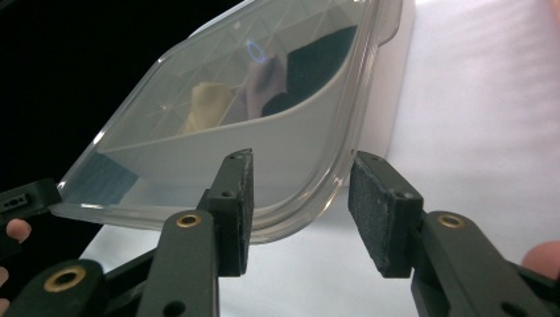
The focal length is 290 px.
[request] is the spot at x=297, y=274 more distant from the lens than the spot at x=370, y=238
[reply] Yes.
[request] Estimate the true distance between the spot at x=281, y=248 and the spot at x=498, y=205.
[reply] 0.121 metres.
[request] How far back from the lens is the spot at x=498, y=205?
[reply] 0.136 metres.
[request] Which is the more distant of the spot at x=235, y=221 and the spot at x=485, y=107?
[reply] The spot at x=485, y=107.
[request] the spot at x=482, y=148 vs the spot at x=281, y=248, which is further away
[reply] The spot at x=281, y=248.
